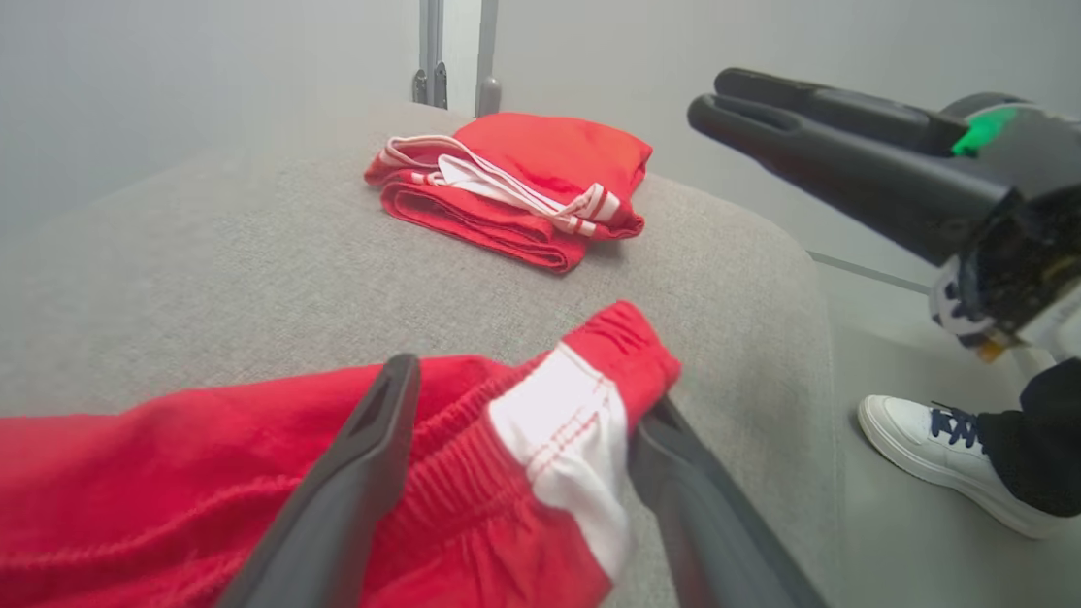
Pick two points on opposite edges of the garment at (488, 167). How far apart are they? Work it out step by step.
True span ≈ 16.1 cm
Opposite edges: (397, 137), (642, 219)
Apparent span = √((642 − 397)² + (219 − 137)²) = 258 px
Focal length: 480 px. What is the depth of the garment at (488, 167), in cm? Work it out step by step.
Distance = focal length × true span / apparent span = 480 × 16.1 / 258 = 30.0 cm
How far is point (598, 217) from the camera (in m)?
0.278
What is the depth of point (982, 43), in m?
0.656
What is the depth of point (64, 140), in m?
0.494
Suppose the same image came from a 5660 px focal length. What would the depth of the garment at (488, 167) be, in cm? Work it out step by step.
Distance = focal length × true span / apparent span = 5660 × 16.1 / 258 = 353.2 cm
